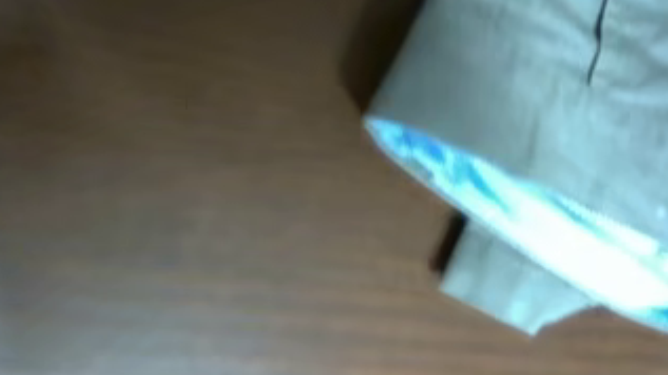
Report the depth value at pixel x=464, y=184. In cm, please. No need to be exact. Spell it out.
twenty centimetres
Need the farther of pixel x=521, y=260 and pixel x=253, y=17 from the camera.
pixel x=521, y=260
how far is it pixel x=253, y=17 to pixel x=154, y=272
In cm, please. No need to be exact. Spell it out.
seven centimetres
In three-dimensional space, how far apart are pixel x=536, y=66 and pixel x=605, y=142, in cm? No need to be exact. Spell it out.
four centimetres
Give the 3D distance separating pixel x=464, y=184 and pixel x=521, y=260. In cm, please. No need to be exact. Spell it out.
four centimetres
